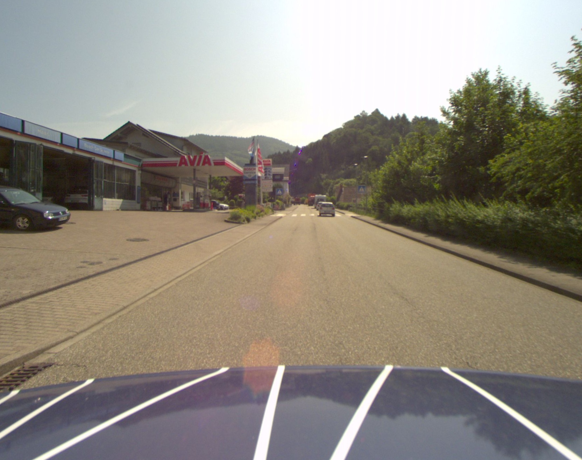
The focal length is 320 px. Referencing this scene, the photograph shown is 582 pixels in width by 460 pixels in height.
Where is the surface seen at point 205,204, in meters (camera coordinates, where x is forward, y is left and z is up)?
(32.17, 8.86, 2.65)

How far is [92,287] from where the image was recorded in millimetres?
6281

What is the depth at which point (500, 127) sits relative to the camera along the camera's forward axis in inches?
572

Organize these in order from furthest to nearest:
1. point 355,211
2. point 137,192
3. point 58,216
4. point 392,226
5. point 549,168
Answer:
point 355,211 → point 137,192 → point 392,226 → point 58,216 → point 549,168

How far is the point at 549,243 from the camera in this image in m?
7.67

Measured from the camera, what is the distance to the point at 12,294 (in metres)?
5.53

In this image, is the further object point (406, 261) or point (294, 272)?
point (406, 261)

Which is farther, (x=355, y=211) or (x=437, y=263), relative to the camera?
(x=355, y=211)

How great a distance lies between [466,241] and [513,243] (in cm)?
275

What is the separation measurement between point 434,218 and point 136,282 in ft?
40.3

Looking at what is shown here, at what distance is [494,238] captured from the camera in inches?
393

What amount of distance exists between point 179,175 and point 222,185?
2964 cm

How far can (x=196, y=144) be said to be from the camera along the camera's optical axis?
39503 mm

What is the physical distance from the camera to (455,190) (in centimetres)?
1683

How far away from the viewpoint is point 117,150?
28.5m

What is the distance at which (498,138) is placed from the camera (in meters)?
14.5

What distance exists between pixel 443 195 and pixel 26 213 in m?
18.1

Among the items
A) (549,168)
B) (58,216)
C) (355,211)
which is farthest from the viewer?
(355,211)

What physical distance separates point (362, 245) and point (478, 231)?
161 inches

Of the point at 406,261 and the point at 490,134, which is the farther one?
the point at 490,134

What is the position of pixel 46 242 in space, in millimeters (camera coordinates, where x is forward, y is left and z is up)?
(10030, 7854, -400)

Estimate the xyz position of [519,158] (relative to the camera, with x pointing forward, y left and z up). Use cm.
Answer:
(963, -684, 216)

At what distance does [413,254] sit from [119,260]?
9.30m
